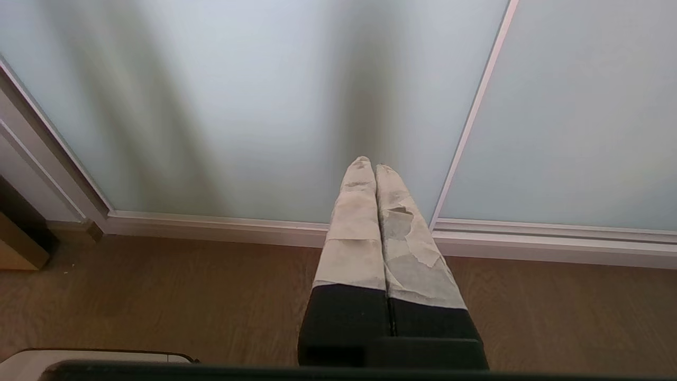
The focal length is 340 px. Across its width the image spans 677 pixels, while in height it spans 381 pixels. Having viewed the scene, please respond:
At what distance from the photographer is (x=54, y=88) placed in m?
0.577

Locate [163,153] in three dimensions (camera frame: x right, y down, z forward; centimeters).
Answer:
(-34.6, -7.8, 67.5)

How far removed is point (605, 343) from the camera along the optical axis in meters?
0.741

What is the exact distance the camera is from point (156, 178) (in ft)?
2.406

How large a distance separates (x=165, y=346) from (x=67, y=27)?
599 millimetres

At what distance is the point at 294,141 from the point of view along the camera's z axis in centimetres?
63.1

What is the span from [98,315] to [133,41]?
1.913ft

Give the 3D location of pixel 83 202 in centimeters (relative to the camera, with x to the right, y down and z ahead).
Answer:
(-58.5, 2.4, 77.7)

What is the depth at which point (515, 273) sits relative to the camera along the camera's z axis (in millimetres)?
838

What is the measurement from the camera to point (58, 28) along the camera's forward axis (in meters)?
0.499

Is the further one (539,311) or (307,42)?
(539,311)

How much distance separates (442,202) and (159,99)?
575 mm

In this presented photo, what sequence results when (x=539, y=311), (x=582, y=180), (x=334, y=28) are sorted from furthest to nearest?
1. (x=539, y=311)
2. (x=582, y=180)
3. (x=334, y=28)

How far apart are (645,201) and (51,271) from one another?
4.372 ft

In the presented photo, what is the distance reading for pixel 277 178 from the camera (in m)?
0.708

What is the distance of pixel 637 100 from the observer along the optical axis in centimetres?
52.6

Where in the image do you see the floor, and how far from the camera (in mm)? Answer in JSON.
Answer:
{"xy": [158, 297], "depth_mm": 766}

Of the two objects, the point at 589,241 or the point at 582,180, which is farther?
the point at 589,241
